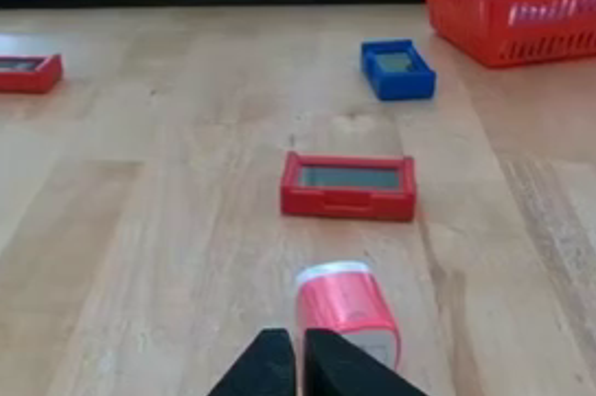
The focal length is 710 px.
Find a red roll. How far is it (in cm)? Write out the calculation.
Location: (349, 307)
Opposite edges: (298, 318), (388, 314)
Size in pixels = √((388 - 298)² + (318 - 314)²) = 90 px
Physical size ≈ 3.0 cm
Depth = focal length × physical size / size in pixels = 710 × 3.0 / 90 = 23.7 cm
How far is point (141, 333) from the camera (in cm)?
27.1
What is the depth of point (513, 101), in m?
0.43
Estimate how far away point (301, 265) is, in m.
0.30
